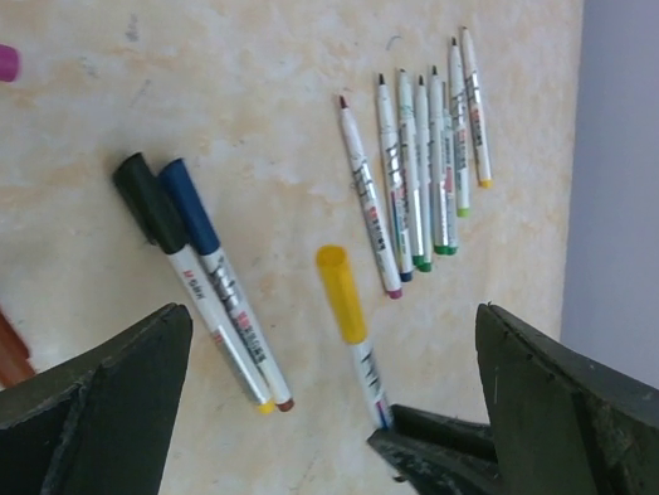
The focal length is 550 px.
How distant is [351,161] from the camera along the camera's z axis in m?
0.318

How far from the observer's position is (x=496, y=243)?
19.68 inches

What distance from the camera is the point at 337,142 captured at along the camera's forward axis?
31.2 centimetres

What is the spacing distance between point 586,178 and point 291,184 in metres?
0.573

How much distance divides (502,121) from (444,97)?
11.7 centimetres

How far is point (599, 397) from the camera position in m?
0.083

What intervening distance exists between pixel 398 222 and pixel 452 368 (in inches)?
6.20

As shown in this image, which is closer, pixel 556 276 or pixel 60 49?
pixel 60 49

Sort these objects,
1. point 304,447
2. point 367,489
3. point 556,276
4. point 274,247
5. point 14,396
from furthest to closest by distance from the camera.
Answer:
point 556,276, point 367,489, point 304,447, point 274,247, point 14,396

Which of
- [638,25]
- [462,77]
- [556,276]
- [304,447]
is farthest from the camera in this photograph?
[638,25]

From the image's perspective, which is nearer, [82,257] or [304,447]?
[82,257]

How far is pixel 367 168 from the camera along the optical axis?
320mm

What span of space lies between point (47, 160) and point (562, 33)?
59.5 cm

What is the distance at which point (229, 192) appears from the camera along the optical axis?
25.3 cm

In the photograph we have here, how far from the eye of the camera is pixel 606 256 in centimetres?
70.5

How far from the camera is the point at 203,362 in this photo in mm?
248

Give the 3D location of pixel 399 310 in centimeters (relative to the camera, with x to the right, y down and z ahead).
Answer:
(4.8, 4.3, 37.6)

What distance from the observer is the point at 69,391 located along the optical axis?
0.086m

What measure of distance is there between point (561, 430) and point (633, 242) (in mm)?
686

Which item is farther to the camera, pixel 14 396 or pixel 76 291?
pixel 76 291

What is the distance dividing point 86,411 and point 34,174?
12.9 centimetres

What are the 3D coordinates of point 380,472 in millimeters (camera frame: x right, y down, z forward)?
(35, 155, 372)

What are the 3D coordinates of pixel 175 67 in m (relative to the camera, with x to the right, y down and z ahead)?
(-0.064, -0.075, 0.226)
